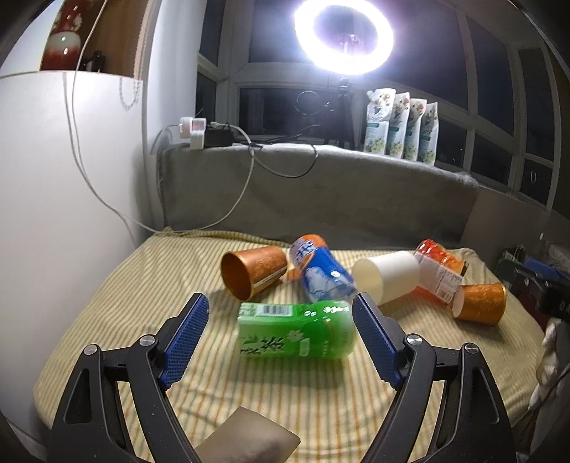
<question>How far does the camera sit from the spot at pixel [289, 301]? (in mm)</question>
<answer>301 mm</answer>
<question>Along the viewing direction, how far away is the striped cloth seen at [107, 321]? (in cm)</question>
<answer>22.1 cm</answer>
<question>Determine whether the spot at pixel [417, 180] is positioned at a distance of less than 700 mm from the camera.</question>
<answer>yes</answer>
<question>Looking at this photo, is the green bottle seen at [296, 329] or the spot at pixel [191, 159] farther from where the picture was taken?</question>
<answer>the spot at pixel [191, 159]</answer>
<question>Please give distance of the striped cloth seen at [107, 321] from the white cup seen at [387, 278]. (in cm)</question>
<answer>39.0 cm</answer>
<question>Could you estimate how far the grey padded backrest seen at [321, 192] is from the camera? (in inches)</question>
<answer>17.8 in</answer>
